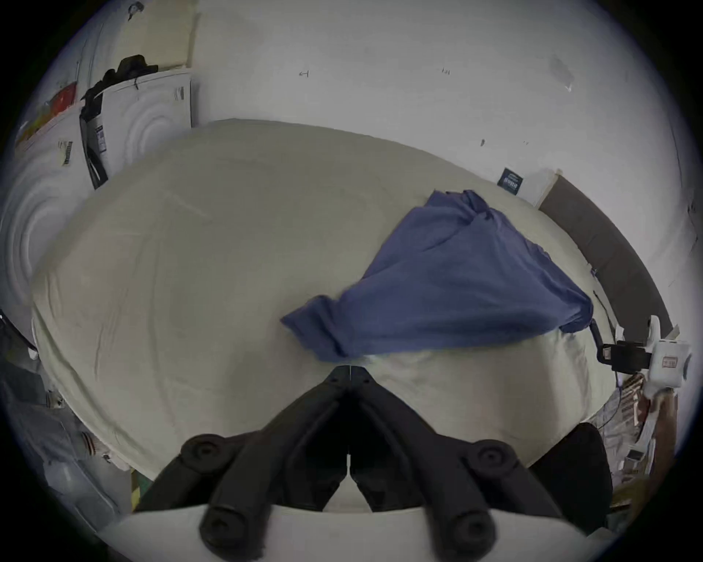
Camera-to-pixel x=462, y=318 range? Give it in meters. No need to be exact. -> 0.21
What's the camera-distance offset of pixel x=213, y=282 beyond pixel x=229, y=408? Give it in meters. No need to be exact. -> 0.06
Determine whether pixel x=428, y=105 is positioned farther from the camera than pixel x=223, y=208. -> Yes.
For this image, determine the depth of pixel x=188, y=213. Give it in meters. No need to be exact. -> 0.24
